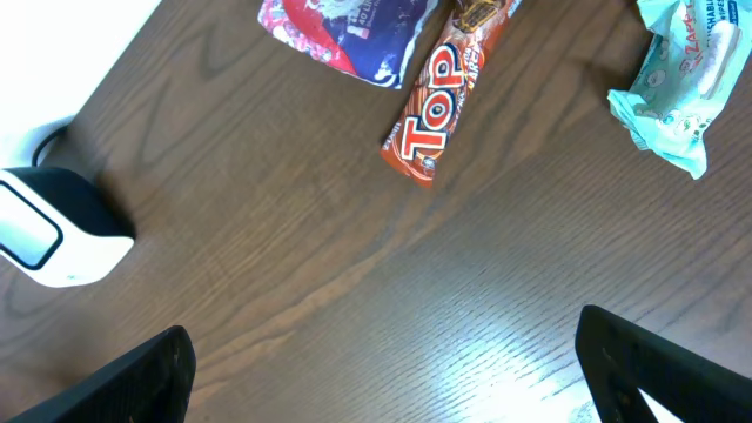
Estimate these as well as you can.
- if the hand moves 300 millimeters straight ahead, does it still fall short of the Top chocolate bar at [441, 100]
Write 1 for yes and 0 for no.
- 0
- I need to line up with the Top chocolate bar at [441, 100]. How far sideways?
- For the Top chocolate bar at [441, 100]: 51 millimeters to the right.
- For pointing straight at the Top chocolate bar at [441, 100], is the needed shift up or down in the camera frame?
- It has to go up to point at the Top chocolate bar at [441, 100].
